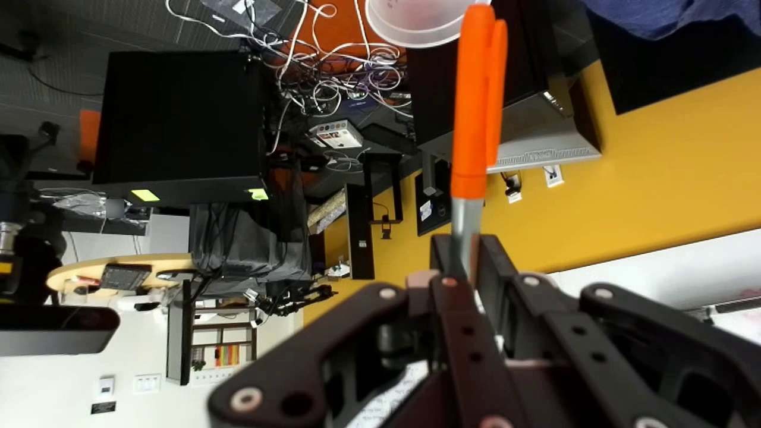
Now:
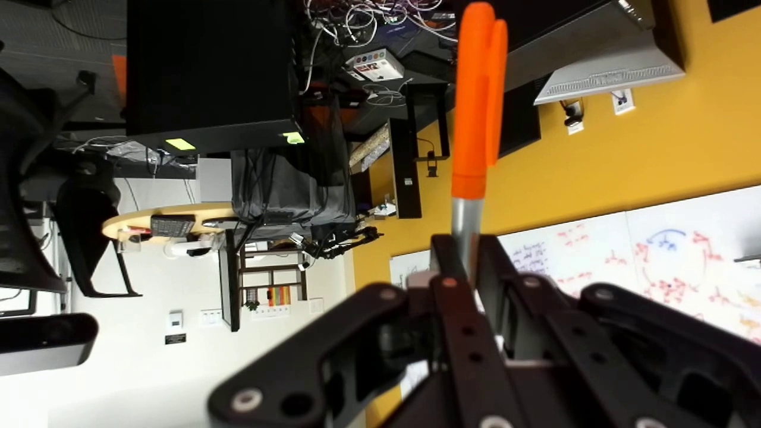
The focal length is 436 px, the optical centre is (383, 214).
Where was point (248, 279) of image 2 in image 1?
[196, 337]
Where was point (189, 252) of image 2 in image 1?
[137, 306]
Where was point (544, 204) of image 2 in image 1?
hidden
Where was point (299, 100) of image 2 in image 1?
[266, 160]
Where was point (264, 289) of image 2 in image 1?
[212, 347]
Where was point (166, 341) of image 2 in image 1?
[93, 410]
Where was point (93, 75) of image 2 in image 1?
[57, 126]
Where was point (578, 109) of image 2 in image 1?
[517, 181]
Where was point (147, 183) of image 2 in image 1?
[91, 238]
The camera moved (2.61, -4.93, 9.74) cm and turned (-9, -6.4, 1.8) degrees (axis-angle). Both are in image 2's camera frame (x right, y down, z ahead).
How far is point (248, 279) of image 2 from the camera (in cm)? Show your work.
Match in image 1: (196, 337)
Lens distortion: small
Without the rotation = (196, 337) rotated by (9, 6.4, -1.8) degrees = (259, 267)
Disparity in y = 267 − 279 = -12 px
Pixels from centre = 267 − 214 = 53 px
Depth = (focal length × move down − pixels from centre × move ahead) / disparity = (436 × (-4.93) − 53 × 9.74) / (-12) = (-2149.48 − 516.22) / (-12) = -2665.7 / (-12) = 222.1 cm
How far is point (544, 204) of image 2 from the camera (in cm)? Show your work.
Match in image 1: hidden, so can't triangulate
Depth by eye ≈ 187.3 cm
